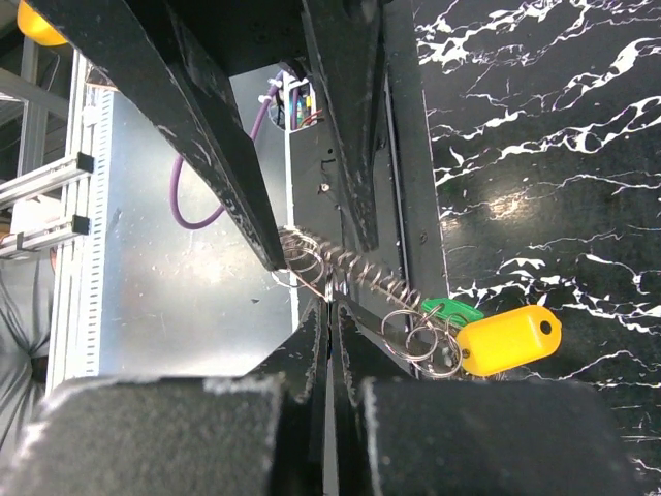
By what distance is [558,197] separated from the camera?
35.1 centimetres

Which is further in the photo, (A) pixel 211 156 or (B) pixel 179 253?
(B) pixel 179 253

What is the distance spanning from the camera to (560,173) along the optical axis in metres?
0.353

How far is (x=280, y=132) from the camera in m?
0.499

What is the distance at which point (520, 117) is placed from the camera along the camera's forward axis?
37.6 cm

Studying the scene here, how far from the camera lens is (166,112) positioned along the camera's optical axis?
0.108 metres

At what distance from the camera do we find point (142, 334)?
0.550 meters

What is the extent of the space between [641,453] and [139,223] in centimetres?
64.0

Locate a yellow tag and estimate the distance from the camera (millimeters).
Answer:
[508, 342], 165 millimeters

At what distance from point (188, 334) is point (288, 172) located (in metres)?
0.241

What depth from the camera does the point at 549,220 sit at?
1.152 feet

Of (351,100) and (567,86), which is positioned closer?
(351,100)

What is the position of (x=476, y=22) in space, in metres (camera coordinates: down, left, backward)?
(-0.236, -0.145, -0.410)

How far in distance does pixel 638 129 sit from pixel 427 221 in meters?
0.190

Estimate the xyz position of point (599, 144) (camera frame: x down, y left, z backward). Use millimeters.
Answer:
(-93, -227, -343)

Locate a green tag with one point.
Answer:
(451, 308)

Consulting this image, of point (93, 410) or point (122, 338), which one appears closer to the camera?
point (93, 410)

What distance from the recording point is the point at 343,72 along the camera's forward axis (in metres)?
0.104

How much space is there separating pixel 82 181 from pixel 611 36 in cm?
74.5
